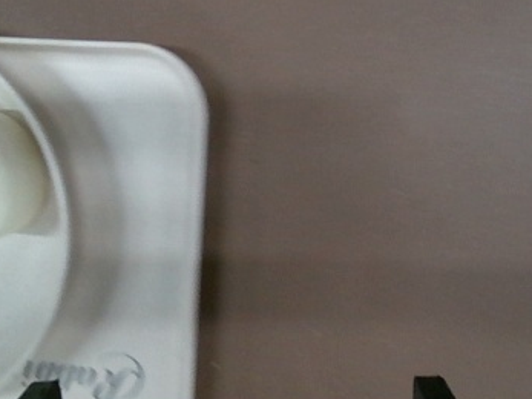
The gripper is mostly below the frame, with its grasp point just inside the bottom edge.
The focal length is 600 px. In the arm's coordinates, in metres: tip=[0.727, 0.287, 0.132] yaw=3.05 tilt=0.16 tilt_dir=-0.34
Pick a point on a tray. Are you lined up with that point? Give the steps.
Tray: pixel (118, 108)
Where the gripper would land: (295, 271)
Error right in the image ≈ -0.087 m
Error up in the image ≈ 0.082 m
Image right, in the arm's axes = (cos(yaw), sin(yaw)) = (cos(3.05), sin(3.05)) = (-0.996, 0.091)
Image up, in the arm's axes = (-sin(yaw), cos(yaw)) = (-0.091, -0.996)
Move = error right × image right + error up × image up = -0.087 × (-0.996, 0.091) + 0.082 × (-0.091, -0.996) = (0.079, -0.090) m
New position = tip + move = (0.727, 0.287) + (0.079, -0.090) = (0.806, 0.197) m
Length of the move = √(0.079² + (-0.090)²) = 0.120 m
Lined up (within 0.02 m)? 0.120 ≥ 0.02, so no
